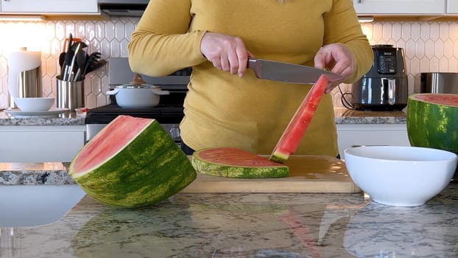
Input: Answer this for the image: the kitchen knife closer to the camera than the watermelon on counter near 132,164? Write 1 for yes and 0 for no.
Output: 0
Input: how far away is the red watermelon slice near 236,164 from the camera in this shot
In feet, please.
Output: 6.1ft.
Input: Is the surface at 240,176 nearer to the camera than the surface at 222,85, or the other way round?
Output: The surface at 240,176.
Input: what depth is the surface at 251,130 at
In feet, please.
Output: 7.2ft.
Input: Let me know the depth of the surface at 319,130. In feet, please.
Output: 7.3ft.
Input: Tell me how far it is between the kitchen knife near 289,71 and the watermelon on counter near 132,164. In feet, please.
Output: 1.9ft.
